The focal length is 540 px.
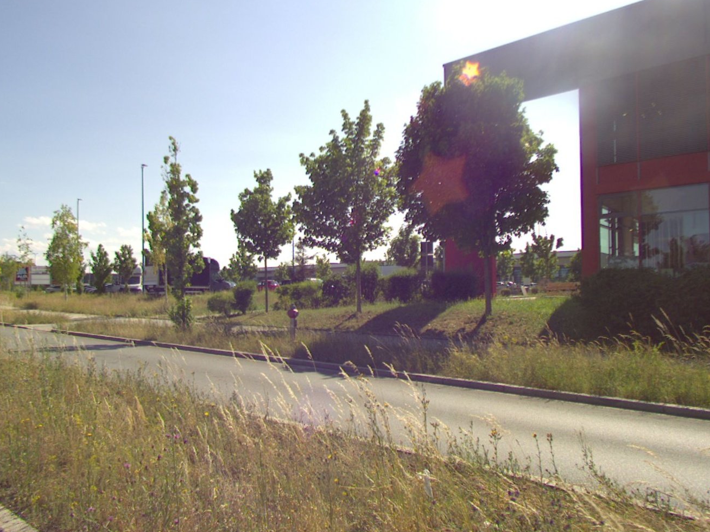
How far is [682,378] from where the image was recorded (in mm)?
7953

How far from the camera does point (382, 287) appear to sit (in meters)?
26.5

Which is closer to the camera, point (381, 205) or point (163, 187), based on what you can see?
point (163, 187)

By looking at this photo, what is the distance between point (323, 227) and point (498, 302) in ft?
23.3

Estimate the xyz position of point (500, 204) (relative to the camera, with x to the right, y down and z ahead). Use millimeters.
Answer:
(4280, -1772, 16490)

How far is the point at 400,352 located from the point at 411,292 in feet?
45.5

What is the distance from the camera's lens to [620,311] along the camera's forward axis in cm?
1401

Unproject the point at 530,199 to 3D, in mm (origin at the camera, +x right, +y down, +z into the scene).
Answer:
(5412, -1999, 17382)

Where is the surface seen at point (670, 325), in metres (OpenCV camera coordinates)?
(7.36, 1.35, 13.26)

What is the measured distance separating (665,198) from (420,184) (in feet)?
50.6

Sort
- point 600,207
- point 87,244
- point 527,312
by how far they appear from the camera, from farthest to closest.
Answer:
point 87,244, point 600,207, point 527,312

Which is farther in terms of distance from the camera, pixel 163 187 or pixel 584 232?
pixel 584 232

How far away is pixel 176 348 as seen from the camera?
14.0m

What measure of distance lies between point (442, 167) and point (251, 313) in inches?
522

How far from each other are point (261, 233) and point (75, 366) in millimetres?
13410

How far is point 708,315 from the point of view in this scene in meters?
14.9

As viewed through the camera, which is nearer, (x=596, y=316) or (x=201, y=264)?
(x=596, y=316)

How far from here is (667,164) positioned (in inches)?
835

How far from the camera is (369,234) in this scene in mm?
20667

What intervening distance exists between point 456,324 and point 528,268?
5456 cm

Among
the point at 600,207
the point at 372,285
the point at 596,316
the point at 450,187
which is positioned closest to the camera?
the point at 596,316

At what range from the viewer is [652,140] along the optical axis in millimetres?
21439

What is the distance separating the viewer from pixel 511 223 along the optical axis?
1645cm
